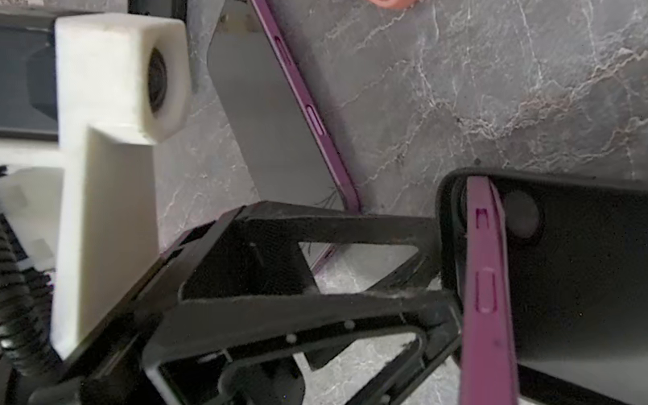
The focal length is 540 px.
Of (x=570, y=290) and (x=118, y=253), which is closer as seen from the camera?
(x=570, y=290)

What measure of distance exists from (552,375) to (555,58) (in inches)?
3.94

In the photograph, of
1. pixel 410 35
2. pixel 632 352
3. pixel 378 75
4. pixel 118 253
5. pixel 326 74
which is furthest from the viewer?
pixel 326 74

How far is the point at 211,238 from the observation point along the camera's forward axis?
8.32 inches

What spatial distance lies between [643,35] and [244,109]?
23.3cm

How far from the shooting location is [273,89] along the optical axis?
0.299 metres

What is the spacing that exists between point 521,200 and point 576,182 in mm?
23

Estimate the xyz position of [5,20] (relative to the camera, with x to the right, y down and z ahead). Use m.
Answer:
(-0.071, -0.041, 0.156)

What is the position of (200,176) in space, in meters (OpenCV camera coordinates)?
(-0.078, -0.018, 0.422)

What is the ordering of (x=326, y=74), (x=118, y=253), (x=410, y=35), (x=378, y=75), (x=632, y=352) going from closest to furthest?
(x=632, y=352) < (x=118, y=253) < (x=410, y=35) < (x=378, y=75) < (x=326, y=74)

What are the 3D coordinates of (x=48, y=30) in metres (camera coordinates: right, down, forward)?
(-0.062, -0.039, 0.155)

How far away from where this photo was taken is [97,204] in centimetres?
16.9

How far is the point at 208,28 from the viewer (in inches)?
15.04

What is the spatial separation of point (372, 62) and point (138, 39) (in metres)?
0.112

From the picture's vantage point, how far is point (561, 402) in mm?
170

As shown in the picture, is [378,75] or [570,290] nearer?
[570,290]

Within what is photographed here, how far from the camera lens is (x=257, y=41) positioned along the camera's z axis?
0.305 meters

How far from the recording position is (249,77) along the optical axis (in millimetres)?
318

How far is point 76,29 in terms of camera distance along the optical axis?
153 mm

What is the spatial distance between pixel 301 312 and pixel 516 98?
0.310 ft

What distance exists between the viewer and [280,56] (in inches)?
11.41

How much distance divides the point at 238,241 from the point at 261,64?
11.8 centimetres

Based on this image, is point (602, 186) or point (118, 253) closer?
point (602, 186)
